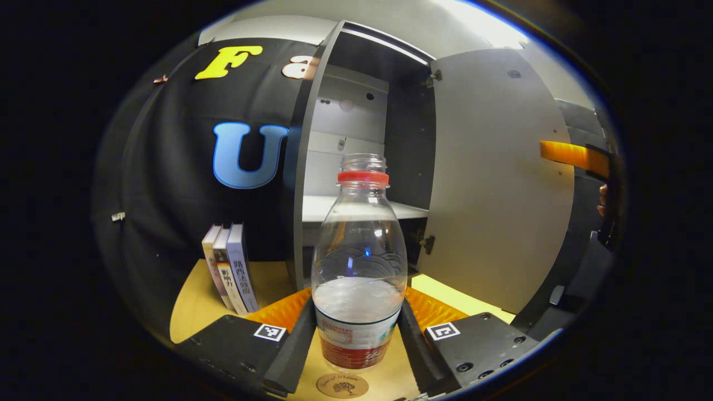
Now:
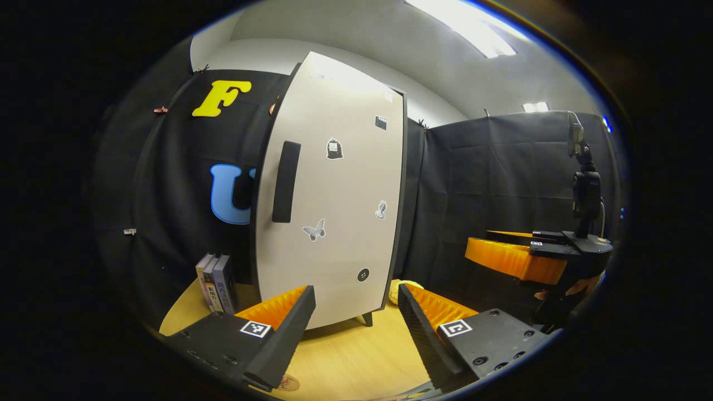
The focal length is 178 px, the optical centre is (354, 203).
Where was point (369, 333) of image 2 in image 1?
hidden
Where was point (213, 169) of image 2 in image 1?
[216, 128]
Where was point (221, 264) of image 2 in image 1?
[236, 235]
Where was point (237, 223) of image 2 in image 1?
[246, 187]
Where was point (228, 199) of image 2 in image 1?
[234, 160]
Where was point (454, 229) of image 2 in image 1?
hidden
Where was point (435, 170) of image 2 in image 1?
hidden
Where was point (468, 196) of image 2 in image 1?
hidden
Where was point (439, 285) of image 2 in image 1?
hidden
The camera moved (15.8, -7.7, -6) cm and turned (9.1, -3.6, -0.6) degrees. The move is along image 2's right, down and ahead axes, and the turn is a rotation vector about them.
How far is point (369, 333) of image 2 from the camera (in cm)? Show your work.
Match in image 1: hidden, so can't triangulate
Depth ≈ 47.9 cm
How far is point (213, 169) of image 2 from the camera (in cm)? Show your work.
Match in image 1: (216, 128)
Lens distortion: too large to triangulate
Depth ≈ 63.8 cm
